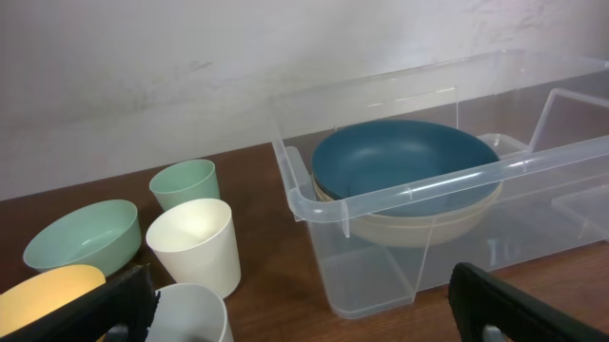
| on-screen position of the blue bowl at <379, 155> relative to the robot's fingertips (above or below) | above |
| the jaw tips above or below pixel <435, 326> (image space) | above |
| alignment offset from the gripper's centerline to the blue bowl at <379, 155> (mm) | right by 102; down by 95 |
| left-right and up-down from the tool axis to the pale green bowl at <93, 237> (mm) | left by 287; down by 192 |
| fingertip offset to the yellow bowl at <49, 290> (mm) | left by 252; down by 166; forward by 148 |
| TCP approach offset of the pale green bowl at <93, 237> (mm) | 262 |
